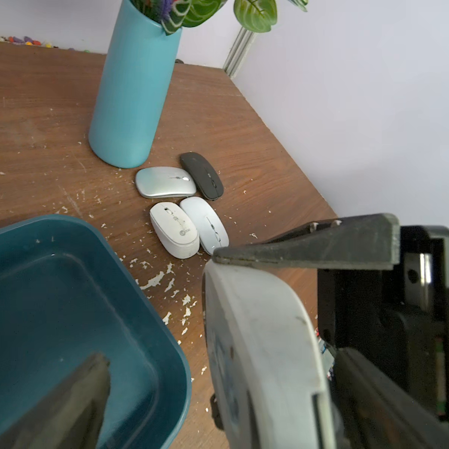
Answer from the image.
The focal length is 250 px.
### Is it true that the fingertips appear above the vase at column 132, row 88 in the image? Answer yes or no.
No.

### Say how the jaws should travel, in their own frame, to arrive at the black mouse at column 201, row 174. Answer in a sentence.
Measured from the fingertips in the gripper's frame, the black mouse at column 201, row 174 lies 28 mm to the left, 55 mm down and 406 mm forward.

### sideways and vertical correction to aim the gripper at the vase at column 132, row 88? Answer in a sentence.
To line the gripper up with the vase at column 132, row 88, it should move 107 mm to the left and 84 mm up.

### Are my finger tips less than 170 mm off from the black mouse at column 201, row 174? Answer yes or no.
No

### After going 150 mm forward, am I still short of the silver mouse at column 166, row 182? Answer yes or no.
Yes

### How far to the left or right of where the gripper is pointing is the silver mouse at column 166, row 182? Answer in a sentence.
The lateral move that lines the hand up with the silver mouse at column 166, row 182 is 86 mm to the left.

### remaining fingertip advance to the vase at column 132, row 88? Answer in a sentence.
The remaining forward travel before the fingers are even with the vase at column 132, row 88 is 294 mm.

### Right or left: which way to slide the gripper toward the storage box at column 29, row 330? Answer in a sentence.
Relative to the gripper, the storage box at column 29, row 330 is on the left.

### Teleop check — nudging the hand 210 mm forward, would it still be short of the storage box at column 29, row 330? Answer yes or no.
No

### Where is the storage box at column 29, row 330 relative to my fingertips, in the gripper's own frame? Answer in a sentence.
In the end effector's own frame, reaching the storage box at column 29, row 330 takes a move of 191 mm to the left, 121 mm down and 121 mm forward.

